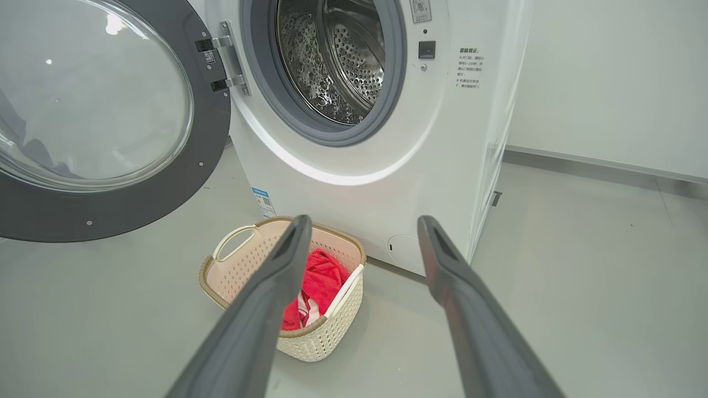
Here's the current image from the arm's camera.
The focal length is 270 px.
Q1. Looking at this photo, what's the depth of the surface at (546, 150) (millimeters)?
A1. 899 millimeters

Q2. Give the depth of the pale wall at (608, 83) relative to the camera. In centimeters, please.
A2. 71.5 centimeters

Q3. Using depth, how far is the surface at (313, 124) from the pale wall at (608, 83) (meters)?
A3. 0.820 meters

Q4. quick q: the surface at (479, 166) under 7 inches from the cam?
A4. No

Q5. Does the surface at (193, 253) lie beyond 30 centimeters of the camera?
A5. Yes

